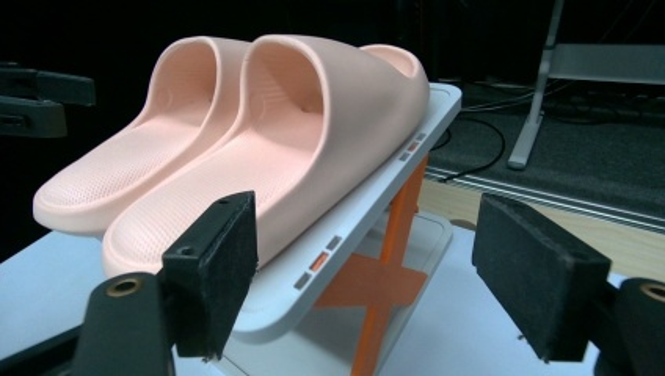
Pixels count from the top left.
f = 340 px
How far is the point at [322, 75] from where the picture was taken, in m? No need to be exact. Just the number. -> 0.18
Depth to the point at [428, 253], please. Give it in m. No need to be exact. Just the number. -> 0.37
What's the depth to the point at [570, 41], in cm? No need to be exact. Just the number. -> 144
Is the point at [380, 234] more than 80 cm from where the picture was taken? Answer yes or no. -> no
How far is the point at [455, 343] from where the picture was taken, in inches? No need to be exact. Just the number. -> 12
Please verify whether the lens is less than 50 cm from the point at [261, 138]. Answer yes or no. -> yes
